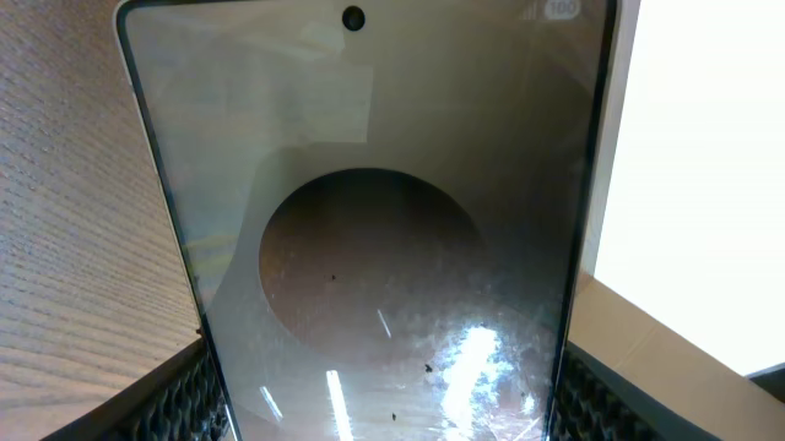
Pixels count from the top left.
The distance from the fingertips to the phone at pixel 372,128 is 5.5cm.
